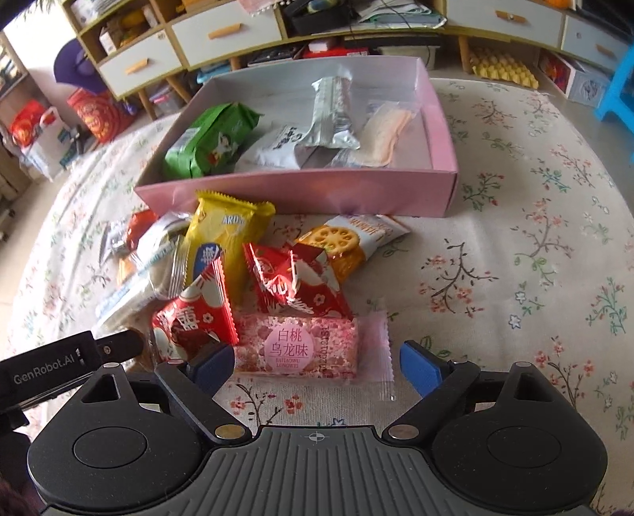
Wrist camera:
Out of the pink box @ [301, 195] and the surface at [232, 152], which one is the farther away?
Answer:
The surface at [232, 152]
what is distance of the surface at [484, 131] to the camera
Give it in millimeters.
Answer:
236 mm
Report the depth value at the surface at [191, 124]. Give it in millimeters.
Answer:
266 mm
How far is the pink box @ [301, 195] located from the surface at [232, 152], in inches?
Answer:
4.0 in
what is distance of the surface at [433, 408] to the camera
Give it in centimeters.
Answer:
6.5 cm
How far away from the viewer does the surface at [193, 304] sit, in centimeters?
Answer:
15.3 cm
